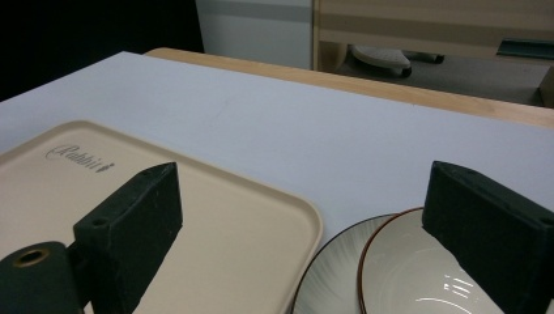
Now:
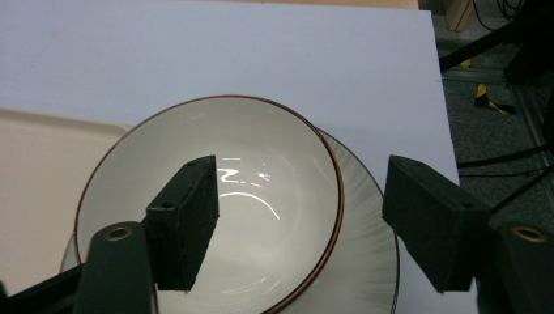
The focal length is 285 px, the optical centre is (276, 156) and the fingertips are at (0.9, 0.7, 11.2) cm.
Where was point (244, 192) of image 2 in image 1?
[443, 300]
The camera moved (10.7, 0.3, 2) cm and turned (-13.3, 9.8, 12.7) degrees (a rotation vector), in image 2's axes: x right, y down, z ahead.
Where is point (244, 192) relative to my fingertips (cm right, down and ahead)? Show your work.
Match in image 1: (443, 300)
Lens distortion: small
Corrected for the turn = (443, 300) rotated by (13.3, -9.8, -12.7) degrees = (391, 188)
Disparity in x = 391 − 244 = 147 px
Pixels from centre = 391 − 276 = 115 px
Depth = (focal length × move right − pixels from centre × move ahead) / disparity = (285 × 10.7 − 115 × 2) / 147 = (3049.5 − 230) / 147 = 2819.5 / 147 = 19.2 cm
Right of the camera = (x − centre x) × depth / focal length = (244 − 276) × 19.2 / 285 = -2.2 cm
Down from the camera = (y − centre y) × depth / focal length = (192 − 156) × 19.2 / 285 = 2.4 cm
Offset = (right, down, depth) − fingertips = (-2.2, 2.4, 19.2) − (0.9, 0.7, 11.2) = (-3.1, 1.7, 8.0) cm
If I closed now, would that point be between the fingertips? no
